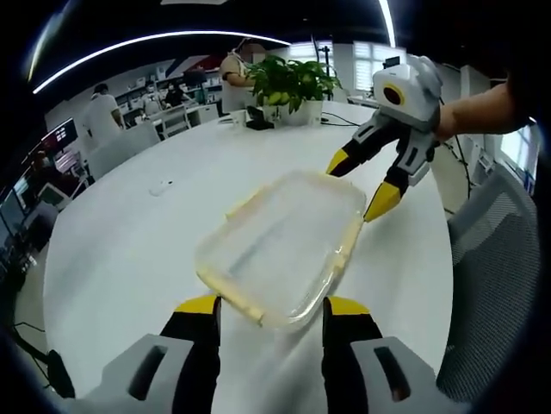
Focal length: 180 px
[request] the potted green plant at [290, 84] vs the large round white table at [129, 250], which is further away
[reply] The potted green plant.
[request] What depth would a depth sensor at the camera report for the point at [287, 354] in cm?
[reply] 12.9 cm.
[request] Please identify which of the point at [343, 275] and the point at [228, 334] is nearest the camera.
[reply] The point at [228, 334].
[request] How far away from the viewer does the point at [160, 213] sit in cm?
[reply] 30.4 cm.
